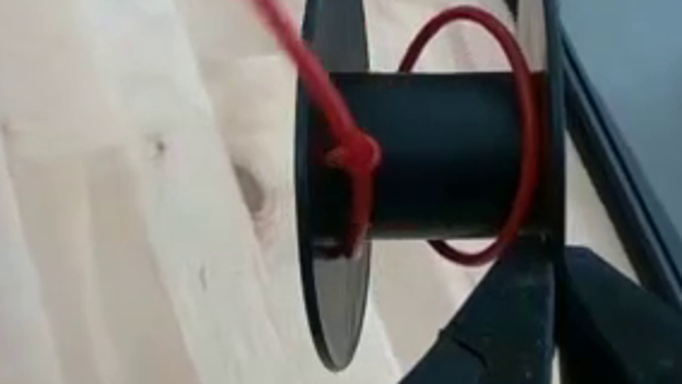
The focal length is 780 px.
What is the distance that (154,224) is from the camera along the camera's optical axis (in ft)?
1.112

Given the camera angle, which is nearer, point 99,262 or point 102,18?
point 99,262

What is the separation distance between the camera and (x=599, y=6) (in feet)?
6.454

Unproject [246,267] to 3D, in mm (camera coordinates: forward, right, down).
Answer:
(349, -39, 32)

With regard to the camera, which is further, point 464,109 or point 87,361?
point 87,361

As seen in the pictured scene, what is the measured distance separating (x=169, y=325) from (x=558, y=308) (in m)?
0.259

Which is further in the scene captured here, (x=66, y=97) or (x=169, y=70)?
(x=169, y=70)

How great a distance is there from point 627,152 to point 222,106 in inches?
10.16

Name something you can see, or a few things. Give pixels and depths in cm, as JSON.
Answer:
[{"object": "small black spool", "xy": [428, 157], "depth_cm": 12.1}]

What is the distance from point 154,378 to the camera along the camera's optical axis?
1.031 feet

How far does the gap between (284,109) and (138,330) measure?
0.128m

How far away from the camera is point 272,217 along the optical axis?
0.364m

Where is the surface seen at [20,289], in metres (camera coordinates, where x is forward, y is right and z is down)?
(0.307, -0.113, 0.034)

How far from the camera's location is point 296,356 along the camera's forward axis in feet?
1.122

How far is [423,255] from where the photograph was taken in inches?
15.50

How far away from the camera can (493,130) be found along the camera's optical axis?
0.119m

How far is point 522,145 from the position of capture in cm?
11.9

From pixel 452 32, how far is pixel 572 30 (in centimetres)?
151.9
